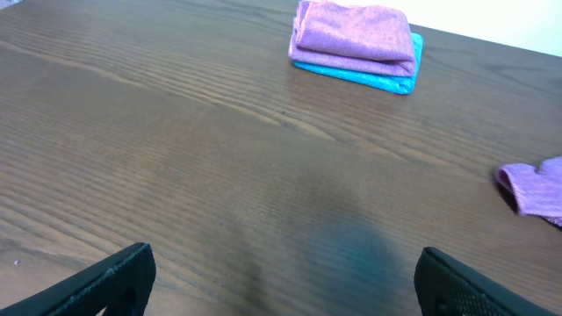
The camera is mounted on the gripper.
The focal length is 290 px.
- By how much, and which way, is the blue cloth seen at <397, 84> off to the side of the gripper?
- right by 0.142m
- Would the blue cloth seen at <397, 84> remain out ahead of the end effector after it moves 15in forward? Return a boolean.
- false
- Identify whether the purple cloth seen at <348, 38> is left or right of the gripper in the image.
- right
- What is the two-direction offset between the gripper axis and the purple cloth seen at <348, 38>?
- right by 0.076m; up by 0.053m
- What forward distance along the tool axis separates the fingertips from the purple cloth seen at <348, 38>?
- 0.289m
